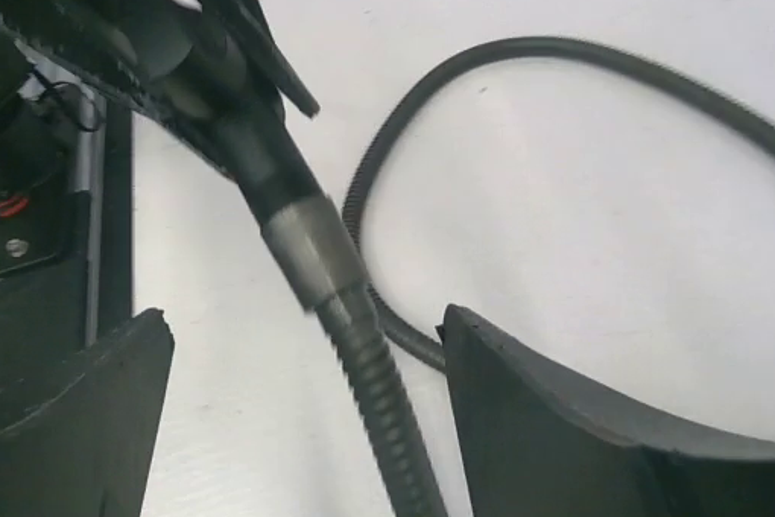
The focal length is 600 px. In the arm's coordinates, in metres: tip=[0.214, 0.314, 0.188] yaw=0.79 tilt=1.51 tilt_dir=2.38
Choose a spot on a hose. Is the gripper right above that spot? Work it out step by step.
Hose: at (667, 81)
Going straight down, the gripper lands at: (308, 324)
Error right in the image ≈ 0.196 m
Error up in the image ≈ 0.242 m
Image right, in the arm's axes = (cos(yaw), sin(yaw)) = (cos(0.79), sin(0.79)) = (0.704, 0.710)
Image up, in the arm's axes = (-sin(yaw), cos(yaw)) = (-0.710, 0.704)
Move = error right * image right + error up * image up = 0.196 * (0.704, 0.710) + 0.242 * (-0.710, 0.704) = (-0.034, 0.310) m
Target = tip + move = (0.214, 0.314) + (-0.034, 0.310) = (0.180, 0.624) m
Length of the move = sqrt((-0.034)^2 + 0.310^2) = 0.312 m
Lined up (within 0.02 m)? 0.312 >= 0.02, so no
